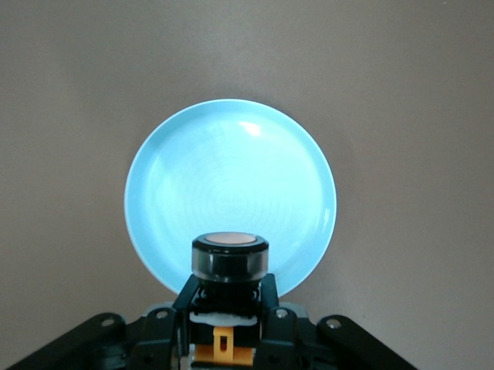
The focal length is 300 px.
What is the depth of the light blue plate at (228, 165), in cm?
26.3
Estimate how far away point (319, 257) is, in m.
0.266
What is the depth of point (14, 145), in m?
0.276
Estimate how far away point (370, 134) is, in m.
0.271
